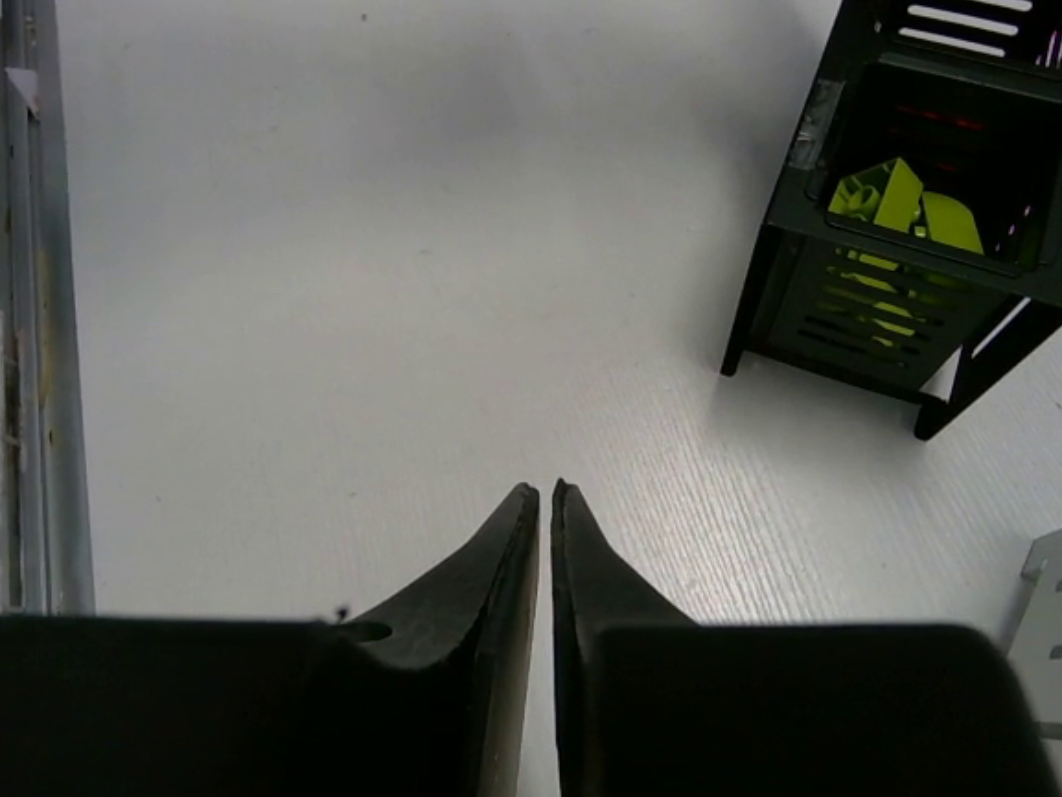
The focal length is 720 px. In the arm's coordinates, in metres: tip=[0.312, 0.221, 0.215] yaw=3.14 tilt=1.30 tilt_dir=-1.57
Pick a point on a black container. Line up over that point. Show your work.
Black container: at (978, 83)
Going straight down, the gripper lands at: (577, 630)
Offset right in the picture ≈ 0.156 m
Offset up in the picture ≈ 0.181 m
Picture right, in the arm's axes = (cos(yaw), sin(yaw)) = (cos(3.14), sin(3.14)) = (-1.000, 0.002)
Picture up, in the arm's axes = (-sin(yaw), cos(yaw)) = (-0.002, -1.000)
Move = offset right · picture right + offset up · picture up = 0.156 · (-1.000, 0.002) + 0.181 · (-0.002, -1.000) = (-0.156, -0.181) m
New position = tip + move = (0.312, 0.221) + (-0.156, -0.181) = (0.156, 0.040) m
Distance to move = √((-0.156)² + (-0.181)²) = 0.239 m
Lined up to begin with (within 0.02 m)? 0.239 ≥ 0.02, so no
